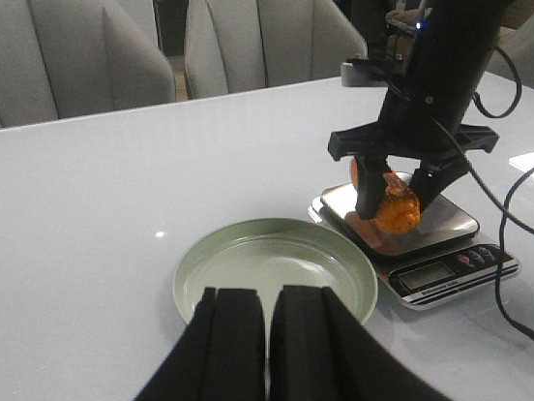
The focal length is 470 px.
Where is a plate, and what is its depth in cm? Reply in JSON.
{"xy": [266, 254], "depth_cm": 52.2}
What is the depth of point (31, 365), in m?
0.41
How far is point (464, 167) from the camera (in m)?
0.42
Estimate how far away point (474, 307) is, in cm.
46.6
